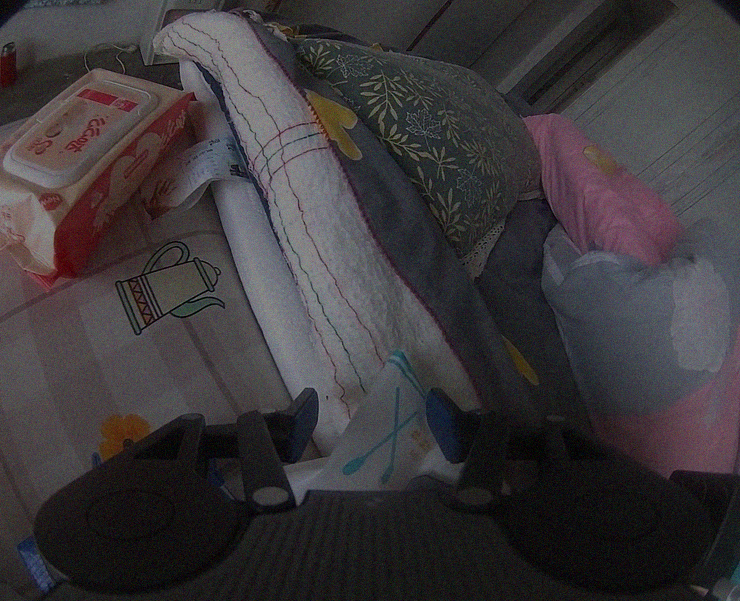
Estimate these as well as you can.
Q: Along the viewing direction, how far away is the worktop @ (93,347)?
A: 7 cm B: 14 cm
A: B
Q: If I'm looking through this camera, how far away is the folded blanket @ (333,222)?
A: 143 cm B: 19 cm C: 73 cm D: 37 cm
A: B
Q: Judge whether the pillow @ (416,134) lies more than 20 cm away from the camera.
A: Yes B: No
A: A
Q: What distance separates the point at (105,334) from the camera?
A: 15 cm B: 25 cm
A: A
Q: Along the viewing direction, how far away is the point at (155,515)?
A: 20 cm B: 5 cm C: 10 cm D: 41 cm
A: B
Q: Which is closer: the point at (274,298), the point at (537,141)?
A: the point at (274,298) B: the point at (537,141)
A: A
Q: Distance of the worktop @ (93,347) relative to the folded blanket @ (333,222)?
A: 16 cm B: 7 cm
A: A
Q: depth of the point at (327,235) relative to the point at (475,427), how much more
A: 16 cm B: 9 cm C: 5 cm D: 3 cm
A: B
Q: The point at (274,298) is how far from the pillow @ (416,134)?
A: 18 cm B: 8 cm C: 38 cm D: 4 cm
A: A
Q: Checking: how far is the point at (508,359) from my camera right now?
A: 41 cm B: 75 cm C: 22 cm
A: C
